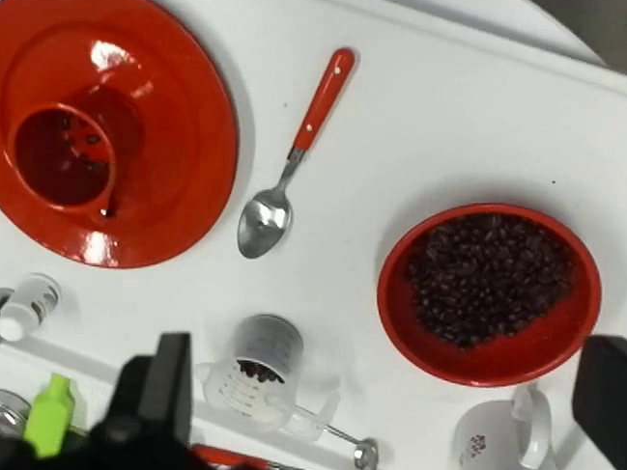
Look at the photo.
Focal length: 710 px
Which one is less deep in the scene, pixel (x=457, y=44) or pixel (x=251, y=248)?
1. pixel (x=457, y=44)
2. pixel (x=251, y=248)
1

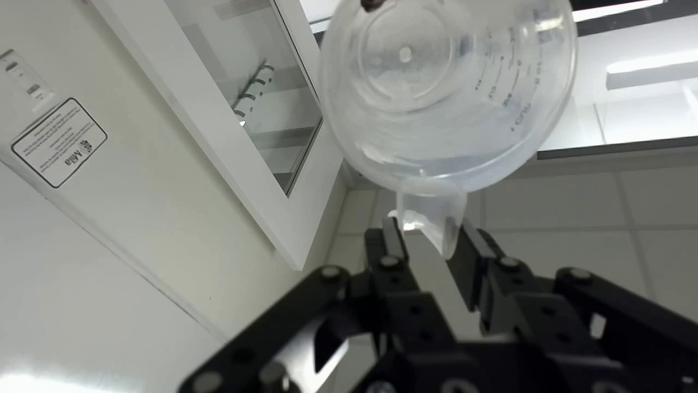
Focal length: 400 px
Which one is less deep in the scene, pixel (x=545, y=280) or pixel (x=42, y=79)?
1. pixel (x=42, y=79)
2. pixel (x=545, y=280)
2

